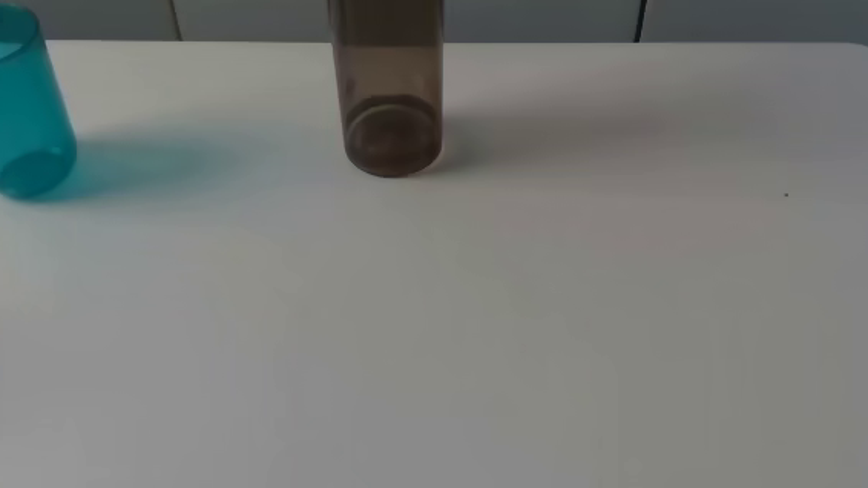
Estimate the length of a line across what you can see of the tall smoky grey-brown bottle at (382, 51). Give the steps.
Physical size ≈ 5.2 cm
Edge pixels: (335, 51), (442, 51)
Size in pixels = 442 - 335 = 107 px
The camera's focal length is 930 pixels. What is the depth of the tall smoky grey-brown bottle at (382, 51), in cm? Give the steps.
Depth = focal length × physical size / size in pixels = 930 × 5.2 / 107 = 45.2 cm
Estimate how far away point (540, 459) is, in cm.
36.0
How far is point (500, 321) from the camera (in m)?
0.41
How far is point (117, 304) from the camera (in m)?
0.43
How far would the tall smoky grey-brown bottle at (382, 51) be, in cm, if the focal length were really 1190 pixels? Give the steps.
Depth = focal length × physical size / size in pixels = 1190 × 5.2 / 107 = 57.8 cm
